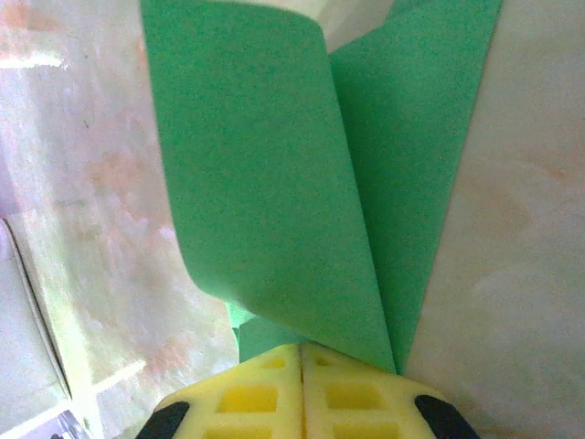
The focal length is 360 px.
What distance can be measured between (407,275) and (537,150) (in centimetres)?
3.0

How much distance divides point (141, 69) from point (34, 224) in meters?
0.262

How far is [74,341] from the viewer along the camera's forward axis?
31.9 cm

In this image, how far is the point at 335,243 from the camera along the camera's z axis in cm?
6.9

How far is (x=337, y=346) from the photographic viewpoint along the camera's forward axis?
77 mm

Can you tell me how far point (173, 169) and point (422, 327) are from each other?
5.7cm

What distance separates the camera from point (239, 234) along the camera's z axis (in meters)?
0.071

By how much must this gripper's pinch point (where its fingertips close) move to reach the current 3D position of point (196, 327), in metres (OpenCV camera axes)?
(-0.039, 0.005, 0.043)

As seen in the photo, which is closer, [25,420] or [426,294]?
[426,294]

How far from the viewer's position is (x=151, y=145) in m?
0.122

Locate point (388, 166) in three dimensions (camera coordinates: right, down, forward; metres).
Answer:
(0.017, -0.010, 0.064)

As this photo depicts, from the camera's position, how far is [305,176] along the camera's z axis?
0.215ft

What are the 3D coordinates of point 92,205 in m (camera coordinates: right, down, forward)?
(-0.104, -0.008, 0.182)

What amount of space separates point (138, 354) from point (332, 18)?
197 millimetres

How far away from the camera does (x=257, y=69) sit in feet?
0.200

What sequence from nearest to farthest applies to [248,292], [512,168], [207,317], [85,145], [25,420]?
[512,168] → [248,292] → [207,317] → [85,145] → [25,420]

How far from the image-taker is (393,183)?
0.211 feet

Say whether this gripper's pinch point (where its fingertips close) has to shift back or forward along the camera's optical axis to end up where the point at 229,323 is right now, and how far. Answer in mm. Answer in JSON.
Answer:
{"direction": "forward", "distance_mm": 25}

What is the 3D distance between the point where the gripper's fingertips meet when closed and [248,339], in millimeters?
21

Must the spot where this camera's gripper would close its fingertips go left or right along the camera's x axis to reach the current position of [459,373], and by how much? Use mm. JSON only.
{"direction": "right", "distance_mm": 29}

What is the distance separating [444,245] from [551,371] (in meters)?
0.024

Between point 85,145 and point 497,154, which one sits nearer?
point 497,154

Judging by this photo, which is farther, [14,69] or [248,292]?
[14,69]

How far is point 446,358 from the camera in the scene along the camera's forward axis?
2.61 inches

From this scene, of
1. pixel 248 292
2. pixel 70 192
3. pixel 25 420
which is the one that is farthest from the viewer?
pixel 25 420

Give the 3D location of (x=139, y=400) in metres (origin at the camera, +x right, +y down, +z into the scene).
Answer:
(-0.097, 0.113, 0.221)
